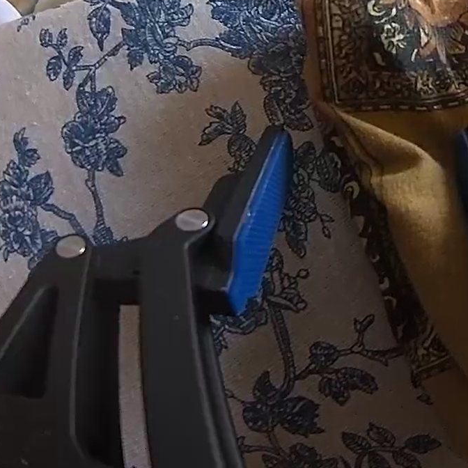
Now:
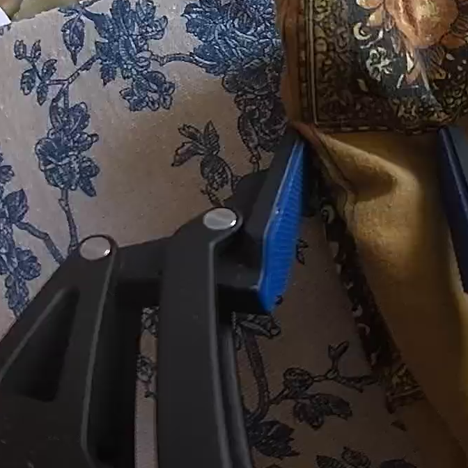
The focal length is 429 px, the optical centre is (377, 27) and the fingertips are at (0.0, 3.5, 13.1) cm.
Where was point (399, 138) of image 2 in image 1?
[419, 115]
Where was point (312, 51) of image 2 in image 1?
[329, 27]
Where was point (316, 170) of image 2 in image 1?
[339, 149]
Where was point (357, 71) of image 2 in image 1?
[373, 45]
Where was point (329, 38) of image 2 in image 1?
[345, 15]
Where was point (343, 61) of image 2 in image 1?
[359, 36]
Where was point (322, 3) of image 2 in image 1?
out of view
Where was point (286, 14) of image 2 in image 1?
out of view
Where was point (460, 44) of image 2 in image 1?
out of view
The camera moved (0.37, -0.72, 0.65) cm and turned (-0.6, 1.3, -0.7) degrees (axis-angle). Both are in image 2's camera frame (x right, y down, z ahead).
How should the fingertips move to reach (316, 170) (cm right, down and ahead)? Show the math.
In image 1: (339, 149)
Lens distortion: too large to triangulate
Depth by eye ≈ 11.2 cm
Right of the camera ≈ -1.7 cm
Down from the camera ≈ 3.9 cm
From the fingertips = (right, down, depth) - fingertips = (-1.7, 3.9, 11.2) - (0.0, 3.5, 13.1) = (-1.7, 0.4, -1.9) cm
Between the fingers? yes
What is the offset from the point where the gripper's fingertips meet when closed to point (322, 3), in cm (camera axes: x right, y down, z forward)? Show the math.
In image 1: out of view, so can't triangulate
Depth by eye ≈ 12.2 cm
Right of the camera = (x - centre x) * depth / focal length = (322 - 377) * 12.2 / 429 = -1.6 cm
Down from the camera = (y - centre y) * depth / focal length = (3 - 27) * 12.2 / 429 = -0.7 cm
From the fingertips = (right, down, depth) - fingertips = (-1.6, -0.7, 12.2) - (0.0, 3.5, 13.1) = (-1.6, -4.2, -0.9) cm
Between the fingers? no
